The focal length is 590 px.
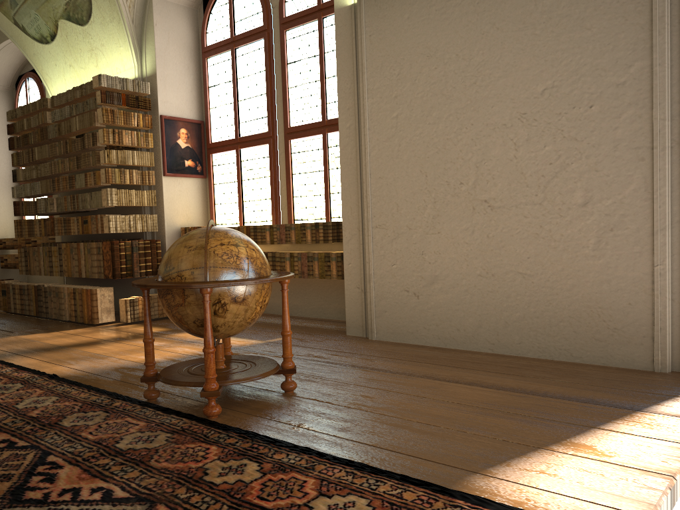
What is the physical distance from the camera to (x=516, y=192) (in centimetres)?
576

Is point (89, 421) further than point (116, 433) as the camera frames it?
Yes

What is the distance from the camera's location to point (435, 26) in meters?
6.20

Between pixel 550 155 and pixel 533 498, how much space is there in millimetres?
3610

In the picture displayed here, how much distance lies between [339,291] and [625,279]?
14.1 feet

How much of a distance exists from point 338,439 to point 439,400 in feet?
3.54

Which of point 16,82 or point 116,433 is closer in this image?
point 116,433

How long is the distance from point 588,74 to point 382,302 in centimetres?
320

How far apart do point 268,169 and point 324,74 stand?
1.79 m

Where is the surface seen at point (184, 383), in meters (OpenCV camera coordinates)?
(-1.15, 0.87, 4.37)

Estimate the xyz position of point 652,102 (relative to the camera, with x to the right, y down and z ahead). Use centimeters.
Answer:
(262, -138, 495)

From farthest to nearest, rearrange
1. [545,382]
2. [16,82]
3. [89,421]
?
[16,82], [545,382], [89,421]

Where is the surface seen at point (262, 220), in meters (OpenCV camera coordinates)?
(-1.26, -0.76, 9.56)

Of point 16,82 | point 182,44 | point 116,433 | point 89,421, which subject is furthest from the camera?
point 16,82

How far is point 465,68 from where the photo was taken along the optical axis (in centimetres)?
601

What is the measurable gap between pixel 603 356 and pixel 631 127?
2.04m

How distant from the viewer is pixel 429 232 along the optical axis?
643 centimetres

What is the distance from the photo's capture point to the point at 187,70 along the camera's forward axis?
10100 millimetres

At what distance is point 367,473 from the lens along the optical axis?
10.2 ft

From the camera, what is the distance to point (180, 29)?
9.98 meters

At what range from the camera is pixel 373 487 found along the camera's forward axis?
2.94 m

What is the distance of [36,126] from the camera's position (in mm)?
10539

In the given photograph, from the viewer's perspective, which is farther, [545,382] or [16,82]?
[16,82]
